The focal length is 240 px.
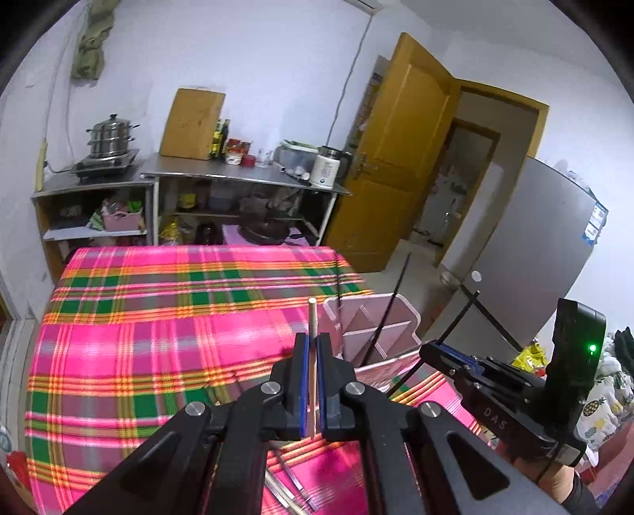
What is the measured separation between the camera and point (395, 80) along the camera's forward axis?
111.6cm

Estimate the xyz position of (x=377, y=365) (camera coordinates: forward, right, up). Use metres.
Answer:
(0.286, 0.079, -0.111)

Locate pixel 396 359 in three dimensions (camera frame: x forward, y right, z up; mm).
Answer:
(305, 112, -113)

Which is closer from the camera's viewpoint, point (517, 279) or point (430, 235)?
point (517, 279)

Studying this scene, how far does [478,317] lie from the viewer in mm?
1002

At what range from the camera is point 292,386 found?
0.08 metres

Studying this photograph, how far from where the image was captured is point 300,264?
2.125 feet

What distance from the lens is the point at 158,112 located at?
98.5 cm

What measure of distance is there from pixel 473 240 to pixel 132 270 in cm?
317.1

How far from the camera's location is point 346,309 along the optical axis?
1.144 feet

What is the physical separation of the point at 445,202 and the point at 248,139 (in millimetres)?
3394

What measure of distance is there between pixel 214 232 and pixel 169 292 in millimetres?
1247

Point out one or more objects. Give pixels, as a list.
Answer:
- pale wooden chopstick [312,329]

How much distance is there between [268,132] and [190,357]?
5.028 ft

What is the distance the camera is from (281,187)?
1.51 metres

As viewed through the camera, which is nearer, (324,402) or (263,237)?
(324,402)

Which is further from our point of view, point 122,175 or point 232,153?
point 232,153

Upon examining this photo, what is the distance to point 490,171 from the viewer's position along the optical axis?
2146 mm
